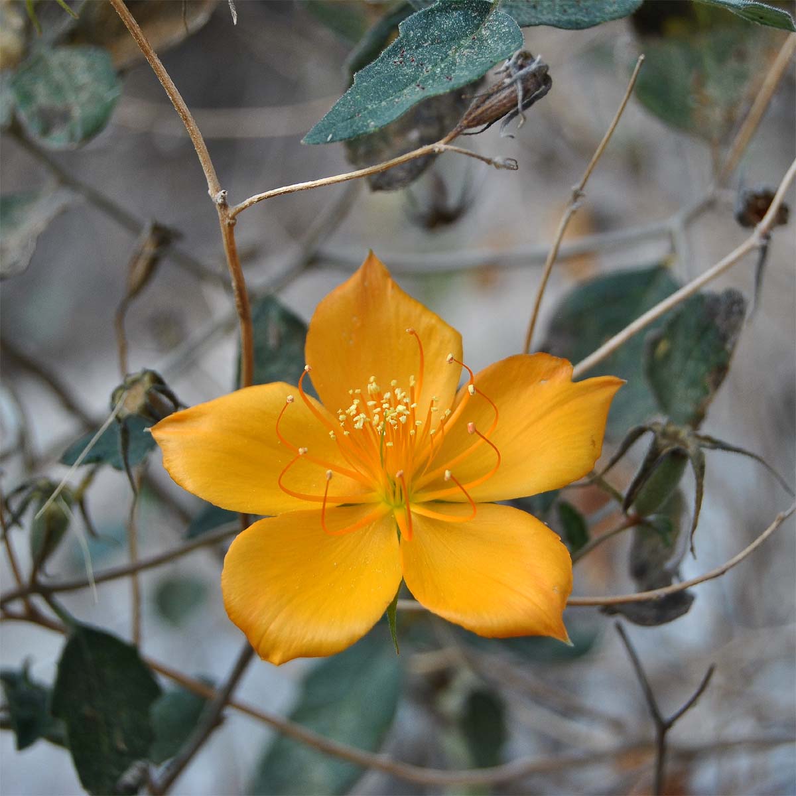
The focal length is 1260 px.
- Using depth, how far is the yellow-orange petal at (x=252, y=452) from the thin branch at (x=576, y=205)? Answer in a sentence.
- A straight line from the yellow-orange petal at (x=252, y=452) to the thin branch at (x=576, y=205) would be 5.0 centimeters long.
- So how far away from us is the yellow-orange petal at (x=252, y=452) in this picture? Answer in a sentence.
- Looking through the camera, the yellow-orange petal at (x=252, y=452) is about 14.8 centimeters away.
- Can you tell how far the orange flower is from the camera? Answer in a sentence.
- Measured from the camera, the orange flower is 15.9 centimeters away.
- How far does the dried seed capsule at (x=509, y=94) sit from the flower center at (x=395, y=446)? Answer in a sentence.
- The estimated distance from the dried seed capsule at (x=509, y=94) to the flower center at (x=395, y=446) is 4.6 centimeters.
- What's the distance from my viewpoint to the thin branch at (x=576, y=205)? Answer in a sentence.
- The camera is separated from the thin branch at (x=576, y=205) by 15.5 centimeters.
- Depth of the dried seed capsule at (x=509, y=94) from the viewer? Answer in a sentence.
- The distance between the camera and the dried seed capsule at (x=509, y=94) comes out to 14.0 centimeters.
